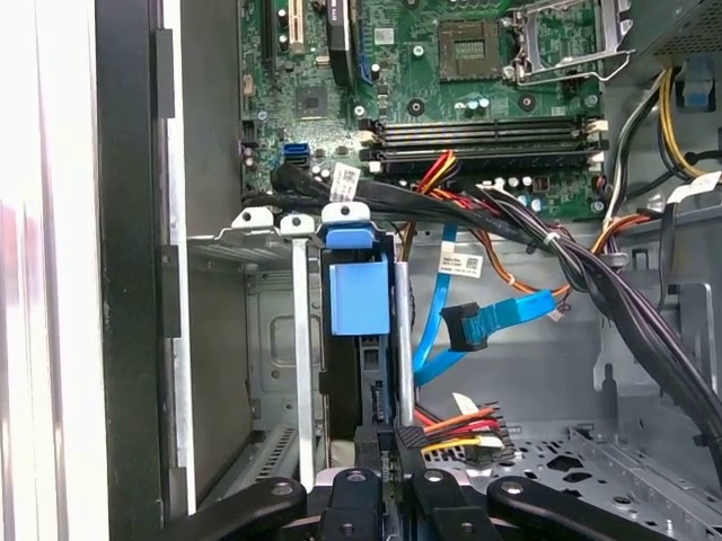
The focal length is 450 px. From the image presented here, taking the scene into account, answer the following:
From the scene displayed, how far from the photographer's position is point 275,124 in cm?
30.5

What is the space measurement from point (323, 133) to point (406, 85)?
0.066 meters

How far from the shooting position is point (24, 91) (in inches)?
12.98

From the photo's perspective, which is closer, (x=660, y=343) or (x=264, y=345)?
(x=660, y=343)

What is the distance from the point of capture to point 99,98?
14.8 cm

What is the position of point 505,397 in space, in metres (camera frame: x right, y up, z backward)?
(0.104, -0.086, -0.314)

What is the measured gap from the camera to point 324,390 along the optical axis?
0.166 metres

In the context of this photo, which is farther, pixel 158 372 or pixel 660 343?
pixel 660 343

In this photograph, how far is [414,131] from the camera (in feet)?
0.972

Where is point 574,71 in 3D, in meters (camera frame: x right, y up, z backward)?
(0.140, 0.132, -0.287)

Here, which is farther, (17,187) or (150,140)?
(17,187)

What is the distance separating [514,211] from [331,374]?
143mm

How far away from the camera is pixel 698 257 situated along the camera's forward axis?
214mm

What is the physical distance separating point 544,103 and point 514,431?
0.741 feet

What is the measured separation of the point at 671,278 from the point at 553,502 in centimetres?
18.4

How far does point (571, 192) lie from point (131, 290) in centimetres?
27.2

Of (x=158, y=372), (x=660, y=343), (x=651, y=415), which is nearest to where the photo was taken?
(x=158, y=372)

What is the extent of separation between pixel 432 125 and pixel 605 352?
17.5 cm

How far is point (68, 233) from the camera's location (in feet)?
1.074

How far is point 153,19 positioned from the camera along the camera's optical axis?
15.2 centimetres

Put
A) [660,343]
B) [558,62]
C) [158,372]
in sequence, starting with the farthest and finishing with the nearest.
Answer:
[558,62]
[660,343]
[158,372]

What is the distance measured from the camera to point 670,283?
0.234 metres

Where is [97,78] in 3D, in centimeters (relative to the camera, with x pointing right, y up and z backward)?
(-8.7, 6.6, -14.8)
